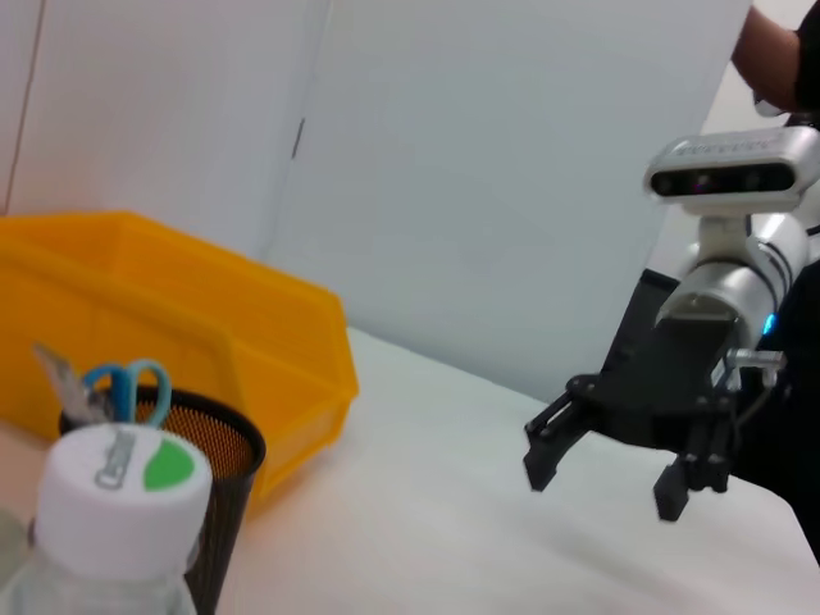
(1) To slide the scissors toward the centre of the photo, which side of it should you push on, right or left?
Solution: left
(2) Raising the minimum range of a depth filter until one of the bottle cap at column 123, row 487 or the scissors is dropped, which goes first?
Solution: the bottle cap
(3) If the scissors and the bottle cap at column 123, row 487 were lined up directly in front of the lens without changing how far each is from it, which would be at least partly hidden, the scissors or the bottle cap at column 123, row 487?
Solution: the scissors
